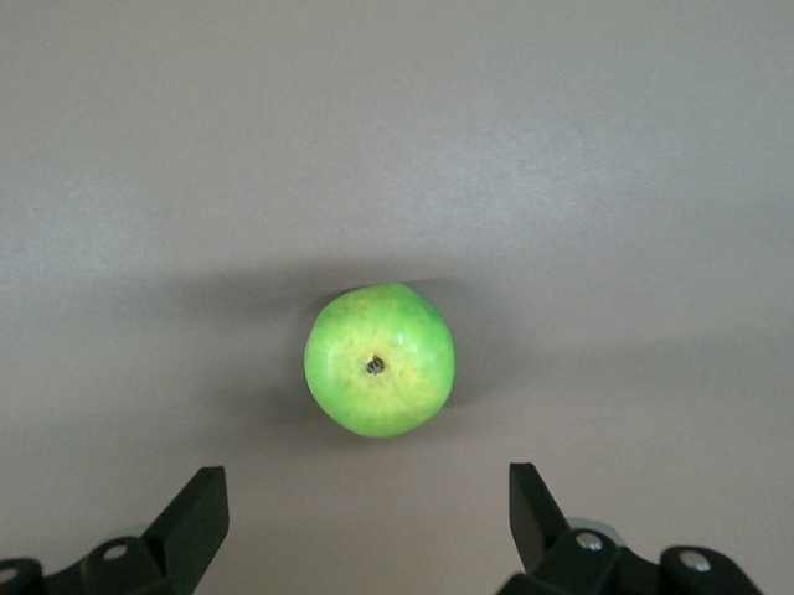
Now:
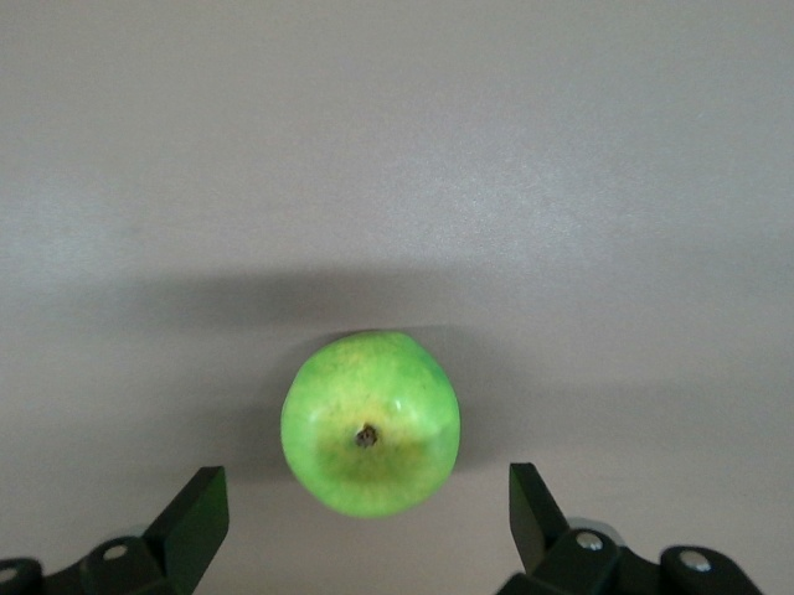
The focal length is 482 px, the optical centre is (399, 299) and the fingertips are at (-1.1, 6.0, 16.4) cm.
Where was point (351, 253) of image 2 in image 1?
[355, 219]
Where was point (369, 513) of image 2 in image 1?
[381, 430]
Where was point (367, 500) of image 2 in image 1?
[379, 418]
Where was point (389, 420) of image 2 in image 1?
[393, 350]
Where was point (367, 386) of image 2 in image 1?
[374, 323]
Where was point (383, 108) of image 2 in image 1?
[375, 90]
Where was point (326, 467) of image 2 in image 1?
[344, 393]
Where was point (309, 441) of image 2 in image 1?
[328, 372]
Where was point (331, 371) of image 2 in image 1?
[343, 313]
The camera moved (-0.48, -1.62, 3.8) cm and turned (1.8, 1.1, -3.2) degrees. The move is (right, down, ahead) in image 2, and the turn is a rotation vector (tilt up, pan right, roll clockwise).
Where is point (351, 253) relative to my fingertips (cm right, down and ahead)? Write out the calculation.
In image 1: (355, 219)
Lens distortion: small
Without the rotation = (355, 219) rotated by (-1.8, -1.1, 3.2) degrees = (350, 232)
Disparity in y = 232 - 253 = -21 px
Pixels from centre = 232 - 299 = -67 px
Depth = (focal length * move down - pixels from centre * move ahead) / disparity = (482 * (-1.62) - (-67) * 3.8) / (-21) = (-780.84 - (-254.6)) / (-21) = -526.24 / (-21) = 25.1 cm
Right of the camera = (x - centre x) * depth / focal length = (351 - 399) * 25.1 / 482 = -2.5 cm
Down from the camera = (y - centre y) * depth / focal length = (253 - 299) * 25.1 / 482 = -2.4 cm
From the fingertips = (right, down, depth) - fingertips = (-2.5, -2.4, 25.1) - (-1.1, 6.0, 16.4) = (-1.4, -8.4, 8.7) cm
Would closing now pinch that exact spot? no
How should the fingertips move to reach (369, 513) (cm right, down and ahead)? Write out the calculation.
In image 1: (381, 430)
Lens distortion: small
Without the rotation = (381, 430) rotated by (-1.8, -1.1, 3.2) degrees = (364, 445)
Disparity in y = 445 - 513 = -68 px
Pixels from centre = 445 - 299 = 146 px
Depth = (focal length * move down - pixels from centre * move ahead) / disparity = (482 * (-1.62) - 146 * 3.8) / (-68) = (-780.84 - 554.8) / (-68) = -1335.64 / (-68) = 19.6 cm
Right of the camera = (x - centre x) * depth / focal length = (369 - 399) * 19.6 / 482 = -1.2 cm
Down from the camera = (y - centre y) * depth / focal length = (513 - 299) * 19.6 / 482 = 8.7 cm
From the fingertips = (right, down, depth) - fingertips = (-1.2, 8.7, 19.6) - (-1.1, 6.0, 16.4) = (-0.1, 2.7, 3.2) cm
Would closing now pinch that exact spot? no
